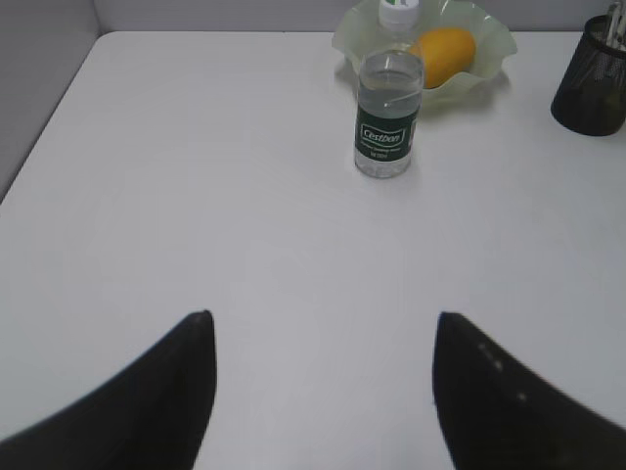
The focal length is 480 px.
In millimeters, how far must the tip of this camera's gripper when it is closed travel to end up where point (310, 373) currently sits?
238

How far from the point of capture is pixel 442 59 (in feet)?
1.775

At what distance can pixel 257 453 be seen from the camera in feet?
1.009

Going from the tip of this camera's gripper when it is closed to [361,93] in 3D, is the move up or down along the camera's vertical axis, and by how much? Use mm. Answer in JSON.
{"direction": "up", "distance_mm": 144}

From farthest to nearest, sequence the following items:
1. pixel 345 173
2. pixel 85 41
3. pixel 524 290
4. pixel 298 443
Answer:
pixel 85 41, pixel 345 173, pixel 524 290, pixel 298 443

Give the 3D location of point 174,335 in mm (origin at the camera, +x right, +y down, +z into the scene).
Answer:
(-30, 25, 103)

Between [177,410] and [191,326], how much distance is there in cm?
1.9

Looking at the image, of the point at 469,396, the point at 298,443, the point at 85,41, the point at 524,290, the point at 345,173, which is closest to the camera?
the point at 469,396

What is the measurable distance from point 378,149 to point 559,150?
21.3 centimetres

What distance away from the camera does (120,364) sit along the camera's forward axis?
13.81 inches

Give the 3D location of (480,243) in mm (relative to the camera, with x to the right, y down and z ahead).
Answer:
(147, 22, 428)

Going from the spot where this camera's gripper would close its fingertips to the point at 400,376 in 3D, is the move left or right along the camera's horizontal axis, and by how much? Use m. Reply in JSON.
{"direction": "right", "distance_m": 0.058}

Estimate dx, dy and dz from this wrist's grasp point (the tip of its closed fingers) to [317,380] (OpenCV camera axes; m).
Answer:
(-0.001, 0.082, 0.221)

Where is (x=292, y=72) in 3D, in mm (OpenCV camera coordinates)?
(-29, -191, 629)

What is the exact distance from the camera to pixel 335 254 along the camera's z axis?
42.0 centimetres

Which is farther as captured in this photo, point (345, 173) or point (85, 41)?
point (85, 41)

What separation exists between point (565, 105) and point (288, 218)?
0.332 meters

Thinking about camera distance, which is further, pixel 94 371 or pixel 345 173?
pixel 345 173

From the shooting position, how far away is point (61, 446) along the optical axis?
0.217ft

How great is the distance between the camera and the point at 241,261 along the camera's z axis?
415 millimetres

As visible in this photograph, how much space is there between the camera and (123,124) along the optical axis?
549 mm

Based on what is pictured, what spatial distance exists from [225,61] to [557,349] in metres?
0.519

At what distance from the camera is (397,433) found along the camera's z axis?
0.315m

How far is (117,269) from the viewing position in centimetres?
41.0

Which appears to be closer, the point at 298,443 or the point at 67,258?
the point at 298,443

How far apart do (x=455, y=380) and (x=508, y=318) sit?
300 millimetres

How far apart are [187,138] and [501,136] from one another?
348 millimetres
